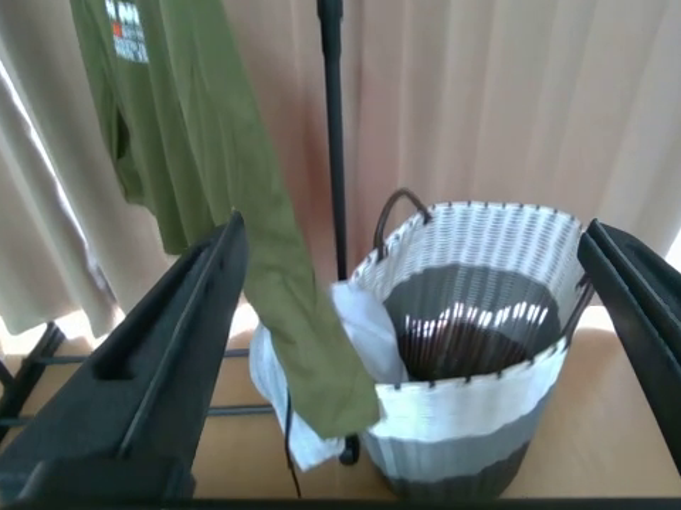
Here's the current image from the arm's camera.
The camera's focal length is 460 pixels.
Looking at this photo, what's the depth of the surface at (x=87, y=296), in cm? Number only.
110.4
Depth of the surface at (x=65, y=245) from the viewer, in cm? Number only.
101.5
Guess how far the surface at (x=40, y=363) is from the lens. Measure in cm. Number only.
109.9
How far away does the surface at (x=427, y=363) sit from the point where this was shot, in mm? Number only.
1024
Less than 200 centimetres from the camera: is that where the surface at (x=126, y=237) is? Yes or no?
Yes
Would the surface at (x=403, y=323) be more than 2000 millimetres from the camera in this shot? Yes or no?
No
